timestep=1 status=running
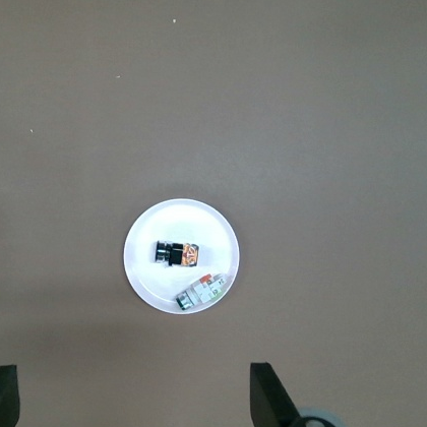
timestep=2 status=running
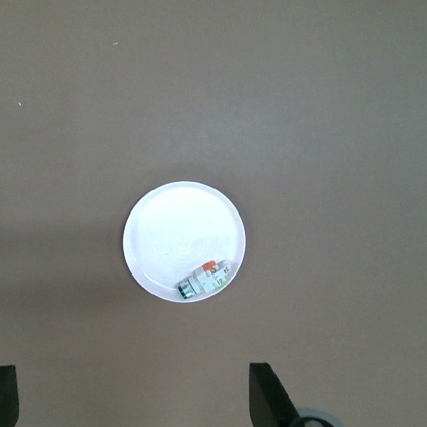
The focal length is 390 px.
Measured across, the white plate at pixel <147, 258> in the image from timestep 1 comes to 18.6 cm.
